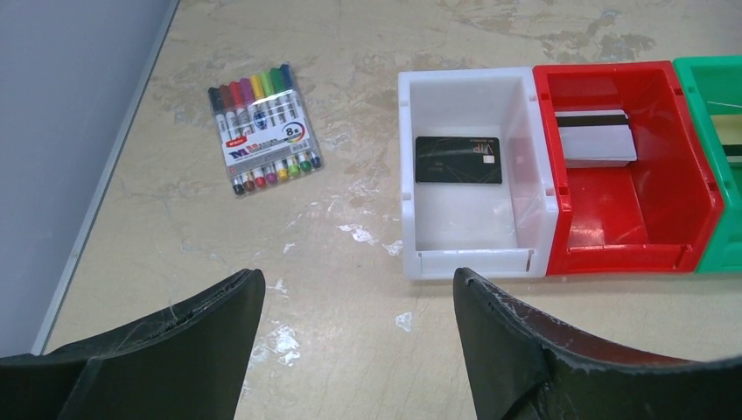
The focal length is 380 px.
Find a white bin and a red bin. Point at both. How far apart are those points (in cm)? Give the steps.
White bin: at (478, 227), depth ~ 36.6 cm
Red bin: at (640, 209), depth ~ 35.7 cm
Offset in the image plane ~ 15.5 cm
Depth offset = 36.6 - 35.7 = 0.9 cm
Total distance = sqrt(offset in the image plane**2 + depth offset**2) = sqrt(15.5**2 + 0.9**2) = 15.5 cm
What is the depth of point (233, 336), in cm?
11.4
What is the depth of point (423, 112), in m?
0.375
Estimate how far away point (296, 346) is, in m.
0.338
